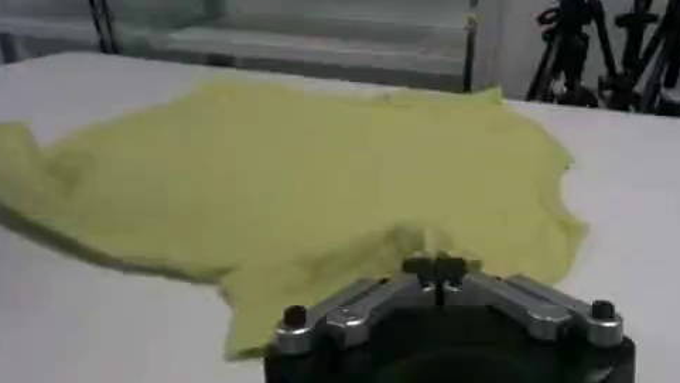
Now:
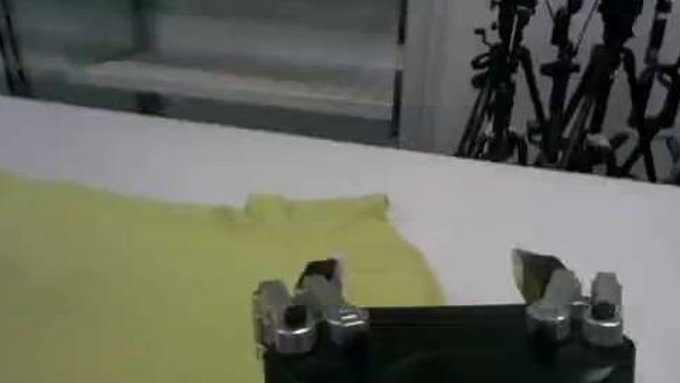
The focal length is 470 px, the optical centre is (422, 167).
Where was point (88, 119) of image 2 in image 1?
[188, 73]
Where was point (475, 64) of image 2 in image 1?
[542, 20]
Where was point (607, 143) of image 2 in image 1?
out of view
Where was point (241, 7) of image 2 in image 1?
out of view
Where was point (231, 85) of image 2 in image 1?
[302, 46]
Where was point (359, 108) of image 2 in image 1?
[429, 64]
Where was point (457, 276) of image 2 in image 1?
[571, 206]
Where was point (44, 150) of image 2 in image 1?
[158, 100]
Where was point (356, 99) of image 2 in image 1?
[426, 56]
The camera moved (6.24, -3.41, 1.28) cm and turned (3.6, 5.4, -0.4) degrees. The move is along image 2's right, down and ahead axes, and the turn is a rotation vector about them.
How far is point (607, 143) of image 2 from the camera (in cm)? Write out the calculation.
Same point in image 1: out of view, so can't triangulate
Depth by eye ≈ 130.4 cm
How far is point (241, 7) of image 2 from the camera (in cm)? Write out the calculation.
Same point in image 1: out of view, so can't triangulate
Depth by eye ≈ 147.2 cm
